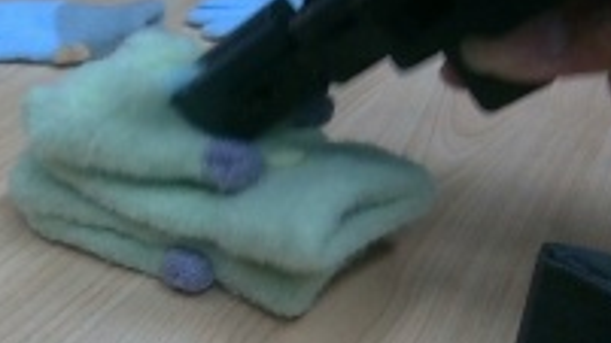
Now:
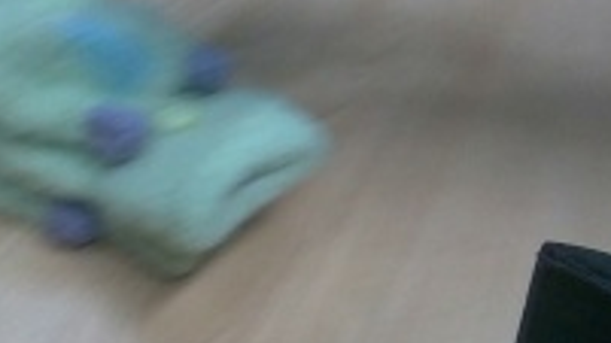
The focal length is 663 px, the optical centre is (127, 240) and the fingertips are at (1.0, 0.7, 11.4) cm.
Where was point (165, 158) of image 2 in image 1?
[277, 187]
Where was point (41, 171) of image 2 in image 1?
[161, 212]
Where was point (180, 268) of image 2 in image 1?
[296, 308]
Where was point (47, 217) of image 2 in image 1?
[166, 263]
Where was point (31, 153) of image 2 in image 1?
[152, 197]
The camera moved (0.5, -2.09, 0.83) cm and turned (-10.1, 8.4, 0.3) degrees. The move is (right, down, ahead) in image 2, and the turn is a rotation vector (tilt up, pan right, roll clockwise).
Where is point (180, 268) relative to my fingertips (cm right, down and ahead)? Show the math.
Match in image 1: (296, 308)
Lens distortion: small
Corrected for the turn = (296, 308) rotated by (10.1, -8.4, -0.3) degrees = (195, 190)
Shift in y = 190 − 268 = -78 px
Pixels from centre = 190 − 240 = -50 px
Depth = (focal length × move down − pixels from centre × move ahead) / shift = (663 × (-2.09) − (-50) × 0.83) / (-78) = (-1385.67 − (-41.5)) / (-78) = -1344.17 / (-78) = 17.2 cm
Right of the camera = (x − centre x) × depth / focal length = (180 − 127) × 17.2 / 663 = 1.4 cm
Down from the camera = (y − centre y) × depth / focal length = (268 − 240) × 17.2 / 663 = 0.7 cm
From the fingertips = (right, down, depth) − fingertips = (1.4, 0.7, 17.2) − (1.0, 0.7, 11.4) = (0.4, 0.0, 5.8) cm
Between the fingers? no
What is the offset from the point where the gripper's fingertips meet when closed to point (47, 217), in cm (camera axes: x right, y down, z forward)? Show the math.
Match in image 1: (166, 263)
Lens distortion: small
Corrected for the turn = (166, 263) rotated by (10.1, -8.4, -0.3) degrees = (68, 145)
Shift in y = 145 − 217 = -72 px
Pixels from centre = 145 − 240 = -95 px
Depth = (focal length × move down − pixels from centre × move ahead) / shift = (663 × (-2.09) − (-95) × 0.83) / (-72) = (-1385.67 − (-78.85)) / (-72) = -1306.82 / (-72) = 18.2 cm
Right of the camera = (x − centre x) × depth / focal length = (47 − 127) × 18.2 / 663 = -2.2 cm
Down from the camera = (y − centre y) × depth / focal length = (217 − 240) × 18.2 / 663 = -0.6 cm
From the fingertips = (right, down, depth) − fingertips = (-2.2, -0.6, 18.2) − (1.0, 0.7, 11.4) = (-3.2, -1.3, 6.8) cm
Between the fingers? no
